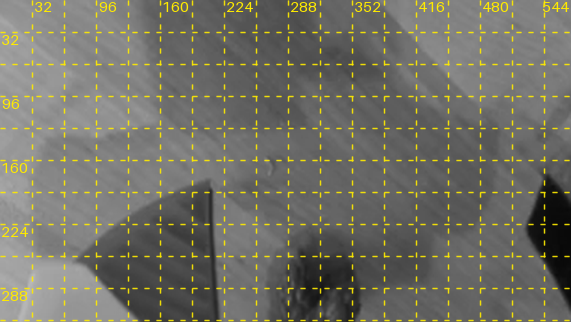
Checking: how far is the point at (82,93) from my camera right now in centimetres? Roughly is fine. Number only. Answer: 22
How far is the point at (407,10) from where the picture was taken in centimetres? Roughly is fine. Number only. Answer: 25
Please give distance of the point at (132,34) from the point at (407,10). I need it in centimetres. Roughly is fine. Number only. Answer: 10
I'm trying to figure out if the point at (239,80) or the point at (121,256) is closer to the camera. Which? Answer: point at (121,256)
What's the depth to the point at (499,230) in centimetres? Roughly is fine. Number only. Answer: 29
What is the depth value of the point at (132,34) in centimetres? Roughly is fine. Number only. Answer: 22
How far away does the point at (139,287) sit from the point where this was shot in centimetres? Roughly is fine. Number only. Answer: 13
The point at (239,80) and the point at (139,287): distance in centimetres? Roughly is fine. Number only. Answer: 12
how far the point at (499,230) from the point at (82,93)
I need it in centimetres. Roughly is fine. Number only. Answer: 18
